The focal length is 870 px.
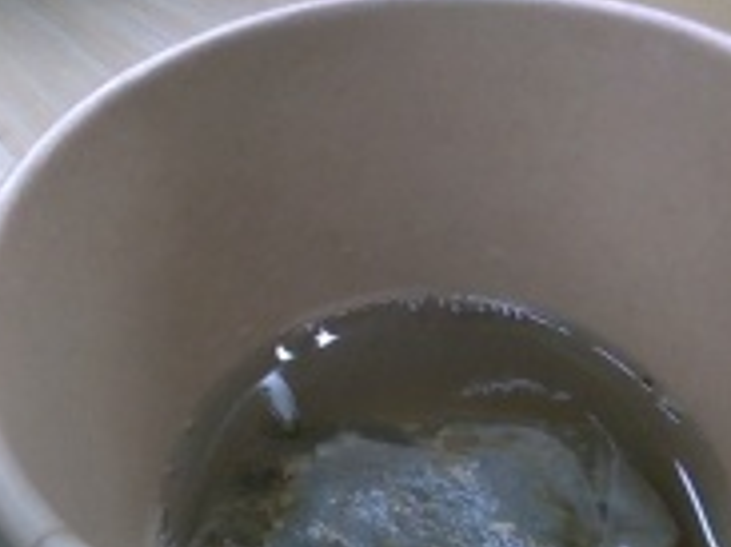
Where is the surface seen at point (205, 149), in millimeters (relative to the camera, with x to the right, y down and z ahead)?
(-17, -13, 94)

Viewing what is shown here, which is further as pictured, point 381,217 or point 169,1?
point 169,1

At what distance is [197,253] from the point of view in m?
0.098

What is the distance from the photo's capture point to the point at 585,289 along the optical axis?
112 mm

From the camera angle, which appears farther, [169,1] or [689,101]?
[169,1]

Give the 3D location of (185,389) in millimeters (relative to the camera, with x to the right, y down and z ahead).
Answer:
(-22, 14, 105)

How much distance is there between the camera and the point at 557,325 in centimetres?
11.9

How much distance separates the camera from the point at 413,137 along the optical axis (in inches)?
4.15

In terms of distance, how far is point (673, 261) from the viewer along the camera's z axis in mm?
98

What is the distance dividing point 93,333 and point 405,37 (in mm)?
46

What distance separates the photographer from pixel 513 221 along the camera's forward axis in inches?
4.43

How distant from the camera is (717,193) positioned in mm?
91

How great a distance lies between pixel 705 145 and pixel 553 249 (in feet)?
0.084

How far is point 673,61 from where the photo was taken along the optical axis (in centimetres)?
9.0

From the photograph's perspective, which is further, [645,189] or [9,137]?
[9,137]

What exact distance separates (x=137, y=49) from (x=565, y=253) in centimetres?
19.2

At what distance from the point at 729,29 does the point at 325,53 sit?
0.071m

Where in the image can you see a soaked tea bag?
(449, 537)
